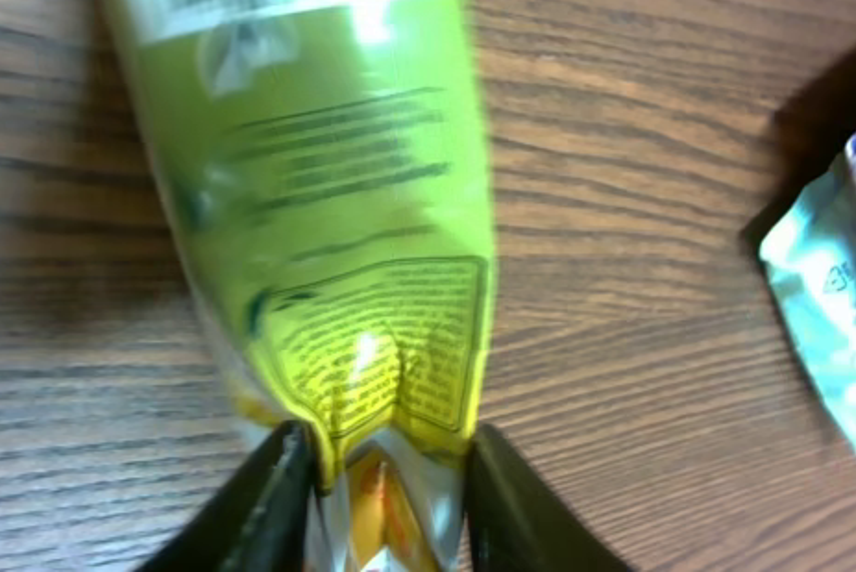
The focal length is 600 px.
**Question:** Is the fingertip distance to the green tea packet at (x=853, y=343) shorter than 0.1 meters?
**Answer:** nope

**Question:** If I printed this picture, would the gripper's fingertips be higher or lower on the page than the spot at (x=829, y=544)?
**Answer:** higher

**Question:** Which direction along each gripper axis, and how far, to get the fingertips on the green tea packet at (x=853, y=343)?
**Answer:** right 0.175 meters, down 0.058 meters, forward 0.116 meters

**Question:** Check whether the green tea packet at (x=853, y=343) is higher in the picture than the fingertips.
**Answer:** yep

